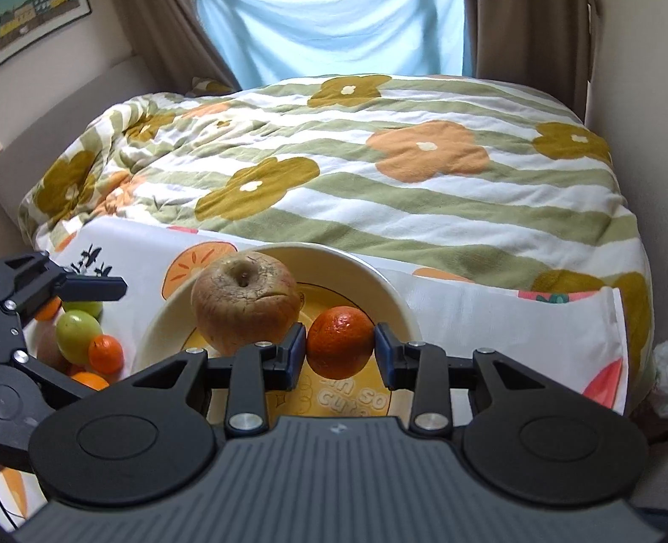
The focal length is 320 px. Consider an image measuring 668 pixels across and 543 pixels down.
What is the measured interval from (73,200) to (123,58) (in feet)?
3.317

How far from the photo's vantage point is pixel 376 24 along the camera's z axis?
1.052m

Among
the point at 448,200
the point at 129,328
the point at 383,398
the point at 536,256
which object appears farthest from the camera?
the point at 448,200

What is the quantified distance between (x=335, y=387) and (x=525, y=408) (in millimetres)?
146

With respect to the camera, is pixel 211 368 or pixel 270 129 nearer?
pixel 211 368

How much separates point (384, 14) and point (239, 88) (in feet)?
2.892

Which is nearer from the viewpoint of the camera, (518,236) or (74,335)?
(74,335)

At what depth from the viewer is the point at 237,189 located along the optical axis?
692mm

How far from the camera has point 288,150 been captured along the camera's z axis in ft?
2.453

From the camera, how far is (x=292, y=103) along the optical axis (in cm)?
99.0

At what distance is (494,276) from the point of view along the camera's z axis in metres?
0.425

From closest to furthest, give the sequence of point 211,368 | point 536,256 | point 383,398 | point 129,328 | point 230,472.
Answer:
point 230,472
point 211,368
point 383,398
point 129,328
point 536,256

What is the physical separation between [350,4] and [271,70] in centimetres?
54.9

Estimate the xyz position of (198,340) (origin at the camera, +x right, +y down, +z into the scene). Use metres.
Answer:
(-0.106, 0.055, 0.230)

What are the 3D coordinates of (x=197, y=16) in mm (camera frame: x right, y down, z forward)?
(-717, -1307, 1112)

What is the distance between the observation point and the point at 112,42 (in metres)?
1.044

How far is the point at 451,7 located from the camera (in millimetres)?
891

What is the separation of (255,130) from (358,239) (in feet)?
2.065

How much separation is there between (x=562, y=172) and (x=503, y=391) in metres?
0.668

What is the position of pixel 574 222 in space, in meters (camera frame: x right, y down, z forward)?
(0.423, -0.080, 0.433)

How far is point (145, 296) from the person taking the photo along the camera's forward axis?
0.931 ft

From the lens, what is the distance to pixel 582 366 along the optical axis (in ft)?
0.495

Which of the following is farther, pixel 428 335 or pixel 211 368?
pixel 428 335
